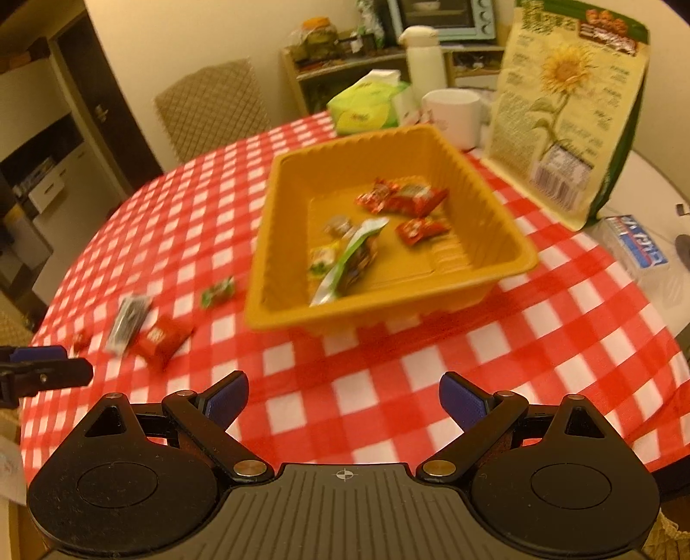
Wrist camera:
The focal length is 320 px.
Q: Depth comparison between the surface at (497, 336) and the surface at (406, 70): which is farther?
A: the surface at (406, 70)
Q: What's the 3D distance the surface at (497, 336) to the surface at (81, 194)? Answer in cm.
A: approximately 313.9 centimetres
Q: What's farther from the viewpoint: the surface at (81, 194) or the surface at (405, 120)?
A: the surface at (81, 194)
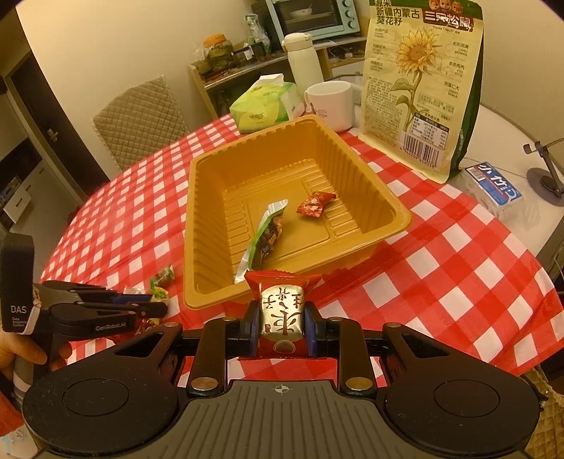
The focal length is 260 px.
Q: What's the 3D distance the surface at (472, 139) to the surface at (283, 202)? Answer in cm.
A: approximately 36.1 centimetres
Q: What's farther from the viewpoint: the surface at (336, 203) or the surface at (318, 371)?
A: the surface at (336, 203)
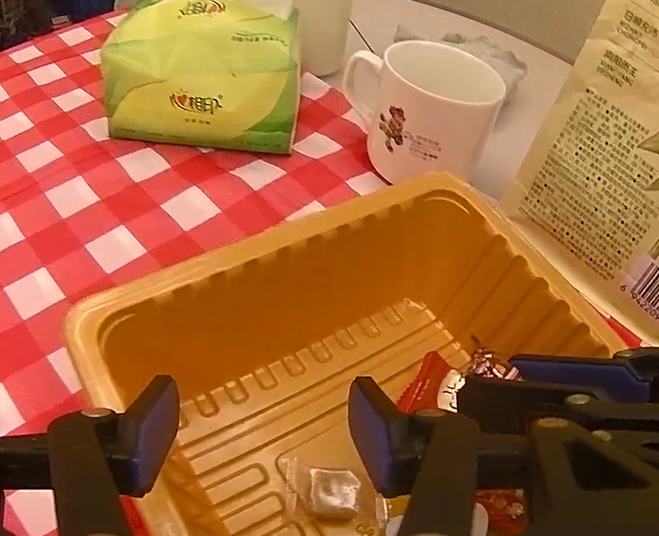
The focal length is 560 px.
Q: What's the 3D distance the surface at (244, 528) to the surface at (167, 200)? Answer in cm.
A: approximately 21.0 centimetres
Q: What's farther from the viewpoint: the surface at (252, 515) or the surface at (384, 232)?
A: the surface at (384, 232)
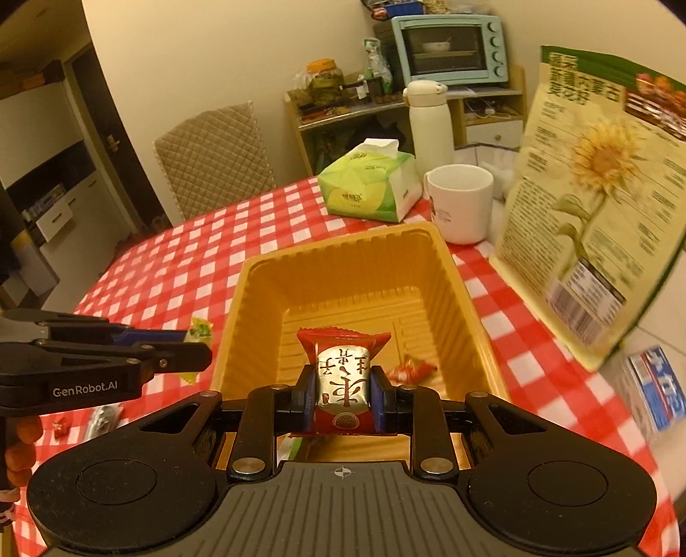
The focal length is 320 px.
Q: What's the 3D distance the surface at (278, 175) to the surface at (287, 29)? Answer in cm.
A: approximately 68.8 centimetres
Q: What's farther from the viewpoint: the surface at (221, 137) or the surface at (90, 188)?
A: the surface at (90, 188)
